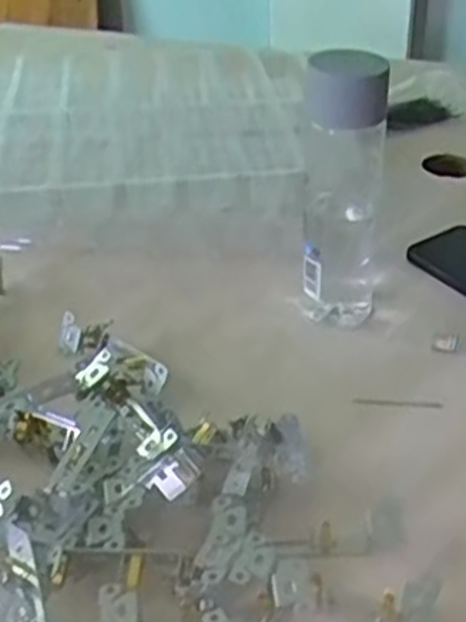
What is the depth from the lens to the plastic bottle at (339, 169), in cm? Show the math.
Opposite edges: (348, 50), (332, 322)
Physical span parallel to the image plane: about 19.6 cm
Apparent span = sqrt((348 - 332)^2 + (322 - 50)^2) = 272 px
Focal length: about 820 px
Distance = focal length * physical span / apparent span = 820 * 19.6 / 272 = 59.1 cm
